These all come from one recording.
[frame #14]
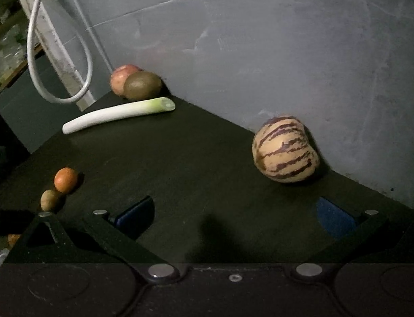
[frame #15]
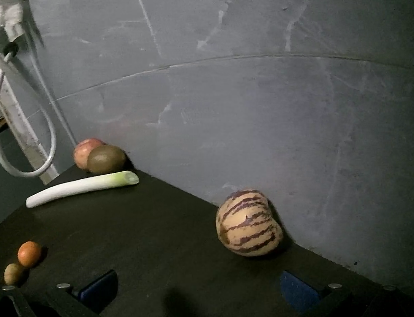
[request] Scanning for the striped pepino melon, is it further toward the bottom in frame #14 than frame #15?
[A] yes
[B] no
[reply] [B] no
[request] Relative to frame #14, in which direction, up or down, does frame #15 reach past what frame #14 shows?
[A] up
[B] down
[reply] [A] up
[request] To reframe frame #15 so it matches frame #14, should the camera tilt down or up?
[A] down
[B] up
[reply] [A] down
